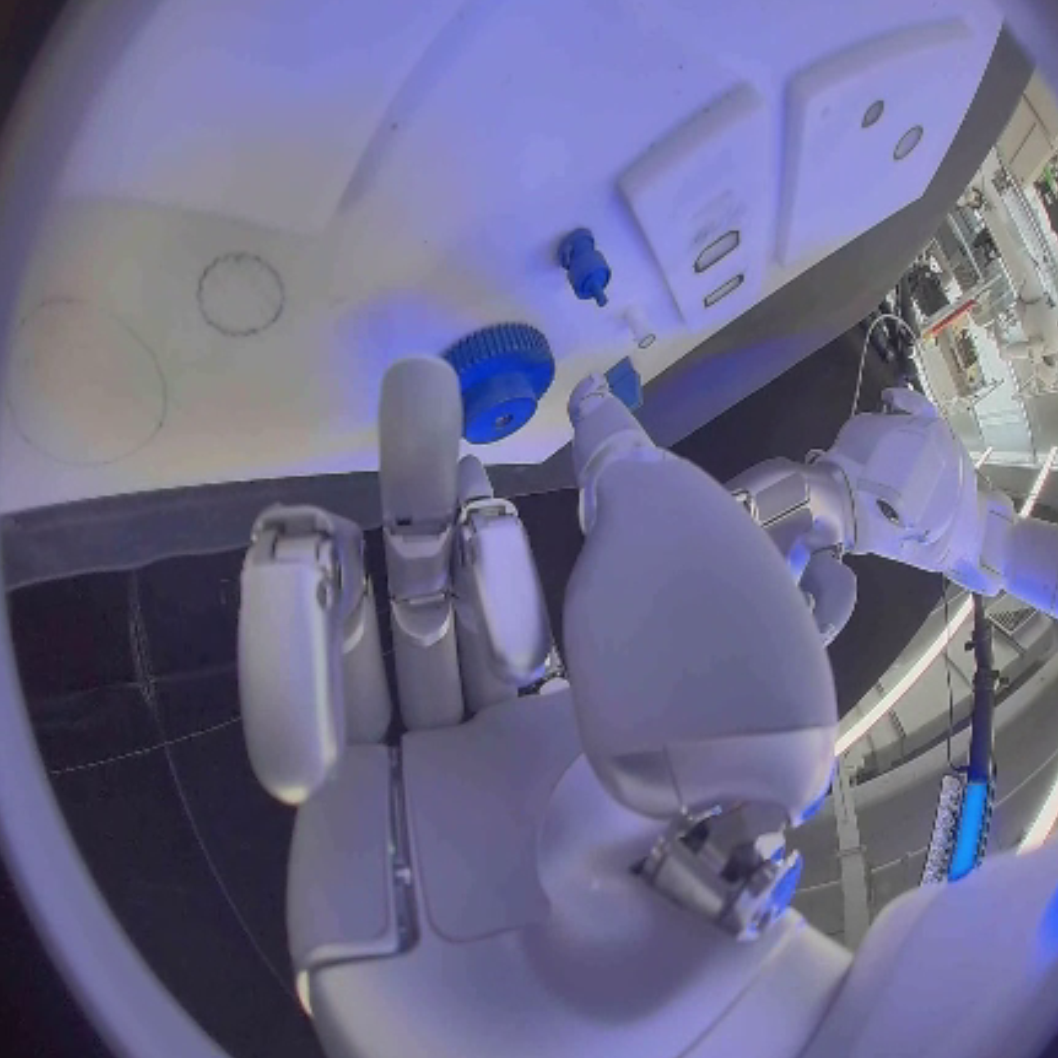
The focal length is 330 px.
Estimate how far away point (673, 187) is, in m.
0.088
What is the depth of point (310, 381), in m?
0.092
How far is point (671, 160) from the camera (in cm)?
8.0
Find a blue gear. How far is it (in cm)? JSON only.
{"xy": [504, 371], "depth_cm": 12.9}
